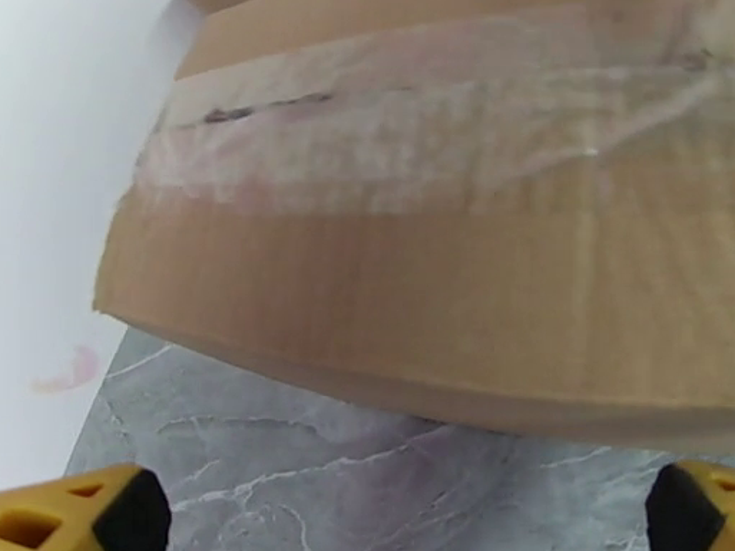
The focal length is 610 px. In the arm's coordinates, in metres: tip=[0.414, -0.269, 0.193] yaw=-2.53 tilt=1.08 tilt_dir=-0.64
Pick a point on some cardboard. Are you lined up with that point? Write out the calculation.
Cardboard: at (546, 175)
Going straight down, the gripper lands at: (623, 499)
Error right in the picture: about 0.021 m, ignoring height (the point only appears left of the landing spot because of the viewpoint)
Error up in the picture: about 0.065 m
Picture right, in the arm's axes = (cos(yaw), sin(yaw)) = (cos(-2.53), sin(-2.53)) = (-0.819, -0.574)
Picture up, in the arm's axes = (-sin(yaw), cos(yaw)) = (0.574, -0.819)
Move = error right * picture right + error up * picture up = 0.021 * (-0.819, -0.574) + 0.065 * (0.574, -0.819) = (0.020, -0.065) m
Goal = tip + move = (0.414, -0.269) + (0.020, -0.065) = (0.434, -0.334) m
Length of the move = sqrt(0.020^2 + (-0.065)^2) = 0.068 m
Lined up (within 0.02 m)? 0.068 >= 0.02, so no
